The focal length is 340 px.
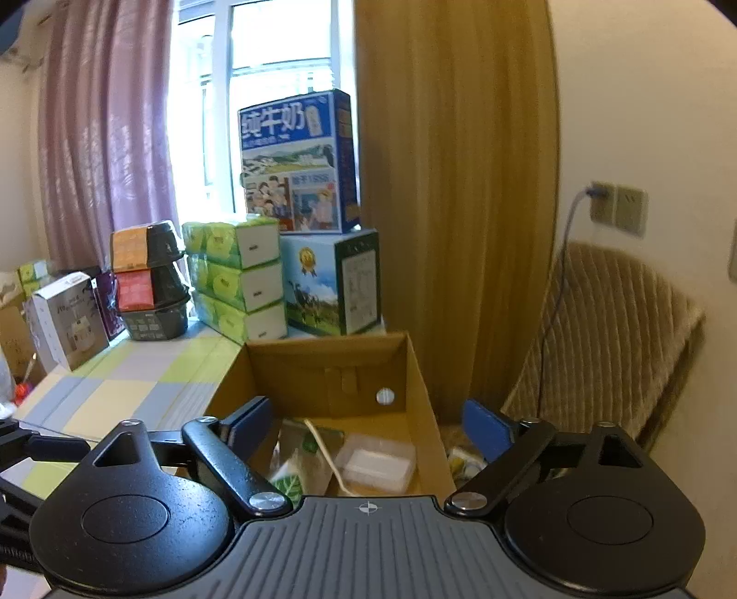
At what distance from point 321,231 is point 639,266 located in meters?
0.599

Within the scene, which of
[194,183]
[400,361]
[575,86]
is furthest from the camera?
[194,183]

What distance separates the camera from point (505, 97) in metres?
0.639

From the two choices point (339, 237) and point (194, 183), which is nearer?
point (339, 237)

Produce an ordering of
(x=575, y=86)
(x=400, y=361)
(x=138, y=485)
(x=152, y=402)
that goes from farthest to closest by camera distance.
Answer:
1. (x=575, y=86)
2. (x=152, y=402)
3. (x=400, y=361)
4. (x=138, y=485)

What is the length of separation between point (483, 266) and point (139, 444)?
83.5 centimetres

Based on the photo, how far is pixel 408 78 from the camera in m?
0.613

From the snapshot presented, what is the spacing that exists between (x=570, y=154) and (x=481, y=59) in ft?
1.019

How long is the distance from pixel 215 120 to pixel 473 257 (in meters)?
1.517

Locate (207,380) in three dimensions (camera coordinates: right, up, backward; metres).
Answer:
(-0.288, -0.111, -0.570)

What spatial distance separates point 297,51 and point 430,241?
67.09 inches

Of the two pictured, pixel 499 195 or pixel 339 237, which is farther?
pixel 499 195

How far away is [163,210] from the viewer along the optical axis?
1409 millimetres

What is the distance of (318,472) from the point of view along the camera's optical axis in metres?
0.346

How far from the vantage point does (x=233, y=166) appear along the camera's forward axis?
158.8 cm

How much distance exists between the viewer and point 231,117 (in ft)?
4.864

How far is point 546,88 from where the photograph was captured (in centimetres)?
62.6

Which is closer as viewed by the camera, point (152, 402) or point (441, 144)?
point (152, 402)

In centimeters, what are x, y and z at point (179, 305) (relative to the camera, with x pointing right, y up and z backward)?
(-41.9, 3.1, -69.3)

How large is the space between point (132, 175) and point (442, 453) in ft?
6.019

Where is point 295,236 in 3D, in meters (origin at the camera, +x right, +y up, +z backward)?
(-0.139, 0.159, -0.648)

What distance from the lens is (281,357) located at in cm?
43.2

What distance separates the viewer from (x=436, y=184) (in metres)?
0.719
